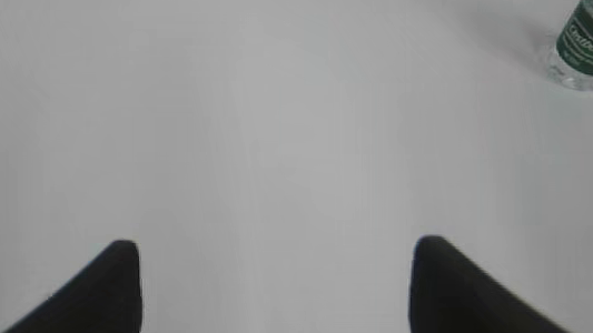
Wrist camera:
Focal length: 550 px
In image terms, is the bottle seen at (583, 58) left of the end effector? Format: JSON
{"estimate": false}
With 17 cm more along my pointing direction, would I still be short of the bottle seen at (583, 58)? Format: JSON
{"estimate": true}
